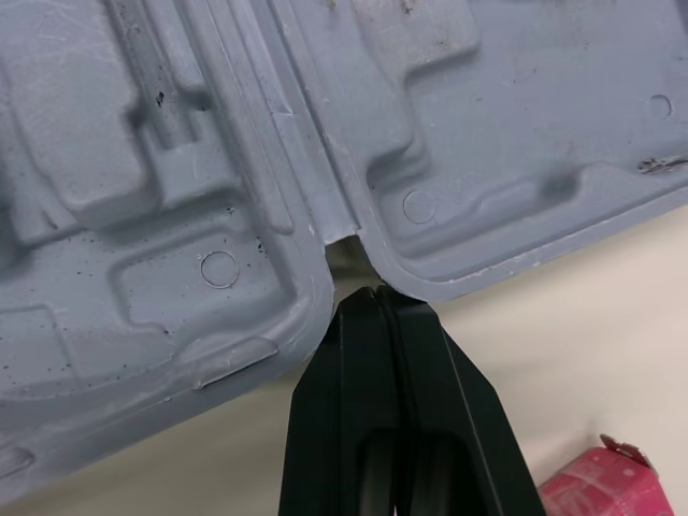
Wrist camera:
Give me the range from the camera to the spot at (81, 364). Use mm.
88 mm
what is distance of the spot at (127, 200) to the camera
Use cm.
8.3 cm
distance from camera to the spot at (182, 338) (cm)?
9.1 cm
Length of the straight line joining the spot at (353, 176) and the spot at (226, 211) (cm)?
3.0 cm
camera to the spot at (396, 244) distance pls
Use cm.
9.5 cm
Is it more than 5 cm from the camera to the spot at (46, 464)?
Yes
